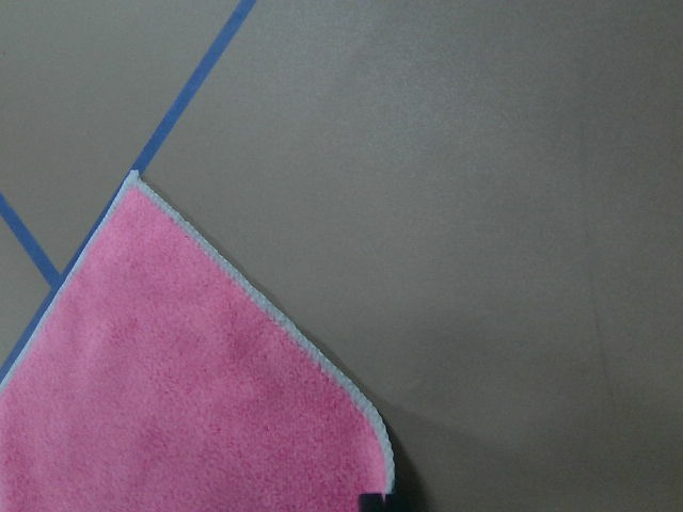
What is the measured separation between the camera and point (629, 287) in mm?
166

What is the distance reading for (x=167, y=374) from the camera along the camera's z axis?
0.786 feet

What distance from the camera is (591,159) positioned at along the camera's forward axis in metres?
0.178

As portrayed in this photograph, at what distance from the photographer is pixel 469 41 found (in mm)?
205

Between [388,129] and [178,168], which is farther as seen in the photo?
[178,168]

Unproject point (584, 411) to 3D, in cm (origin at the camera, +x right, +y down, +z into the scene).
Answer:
(8.2, 5.3, 16.6)

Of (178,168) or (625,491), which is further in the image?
(178,168)

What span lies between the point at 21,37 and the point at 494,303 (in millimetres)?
375

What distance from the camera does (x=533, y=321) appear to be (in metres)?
0.177

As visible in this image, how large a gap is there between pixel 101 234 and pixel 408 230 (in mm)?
179

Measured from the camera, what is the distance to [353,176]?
218mm

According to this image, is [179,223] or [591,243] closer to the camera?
[591,243]

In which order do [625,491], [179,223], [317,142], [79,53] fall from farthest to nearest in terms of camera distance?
[79,53]
[179,223]
[317,142]
[625,491]

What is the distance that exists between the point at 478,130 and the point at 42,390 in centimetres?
27.0

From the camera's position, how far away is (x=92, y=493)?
0.249 m

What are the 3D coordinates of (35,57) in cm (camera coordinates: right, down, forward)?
(-21.2, -13.7, 34.0)

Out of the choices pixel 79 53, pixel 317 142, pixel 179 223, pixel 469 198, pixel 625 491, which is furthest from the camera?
pixel 79 53

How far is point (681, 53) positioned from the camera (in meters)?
0.171

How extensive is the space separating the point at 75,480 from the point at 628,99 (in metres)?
0.307

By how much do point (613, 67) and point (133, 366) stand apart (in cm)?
25.0

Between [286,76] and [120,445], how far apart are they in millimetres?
202

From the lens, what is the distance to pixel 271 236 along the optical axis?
231 millimetres

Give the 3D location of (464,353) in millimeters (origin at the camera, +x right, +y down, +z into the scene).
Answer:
(46, 37, 186)
